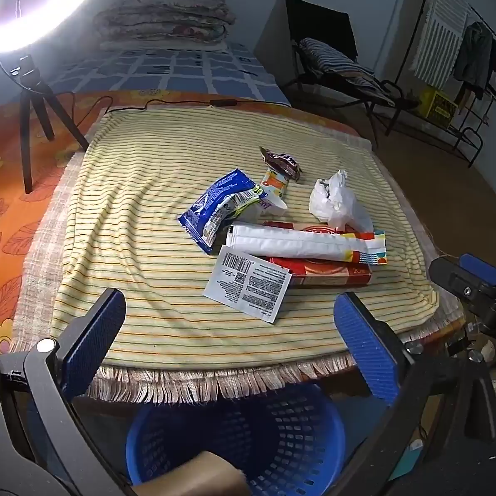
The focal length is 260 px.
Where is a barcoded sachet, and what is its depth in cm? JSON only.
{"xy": [247, 286], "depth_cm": 25.5}
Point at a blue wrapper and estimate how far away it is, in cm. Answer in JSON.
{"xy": [214, 207], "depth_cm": 27.8}
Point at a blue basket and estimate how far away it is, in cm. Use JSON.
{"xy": [268, 436], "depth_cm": 33.2}
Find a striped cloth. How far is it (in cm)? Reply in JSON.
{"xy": [143, 190], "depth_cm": 32.6}
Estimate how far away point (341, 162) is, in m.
0.47
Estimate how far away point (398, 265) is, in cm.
32.2
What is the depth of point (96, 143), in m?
0.38
